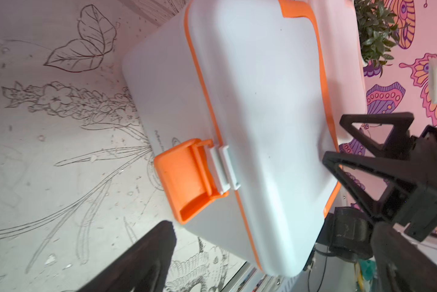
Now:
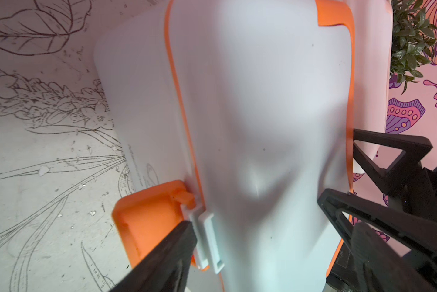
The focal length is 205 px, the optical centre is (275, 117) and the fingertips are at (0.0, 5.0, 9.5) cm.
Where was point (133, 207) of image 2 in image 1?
[170, 158]
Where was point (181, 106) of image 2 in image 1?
[199, 76]
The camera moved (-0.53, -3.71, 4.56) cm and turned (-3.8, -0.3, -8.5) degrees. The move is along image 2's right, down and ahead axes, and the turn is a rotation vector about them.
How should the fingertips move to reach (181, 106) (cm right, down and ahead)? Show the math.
In image 1: (199, 76)
Lens distortion: small
Corrected for the turn = (199, 76) rotated by (3.8, 0.3, 8.5) degrees = (207, 51)
Shift in y = 51 - 106 = -55 px
Pixels from centre = 51 - 117 = -66 px
Depth = (focal length × move down - pixels from centre × move ahead) / shift = (205 × (-3.71) - (-66) × 4.56) / (-55) = (-760.55 - (-300.96)) / (-55) = -459.59 / (-55) = 8.4 cm
Right of the camera = (x - centre x) × depth / focal length = (181 - 275) × 8.4 / 205 = -3.9 cm
Down from the camera = (y - centre y) × depth / focal length = (106 - 117) × 8.4 / 205 = -0.5 cm
From the fingertips = (right, down, depth) - fingertips = (-3.9, -0.5, 8.4) - (0.0, 5.0, 9.5) = (-3.9, -5.5, -1.1) cm
Between the fingers? no
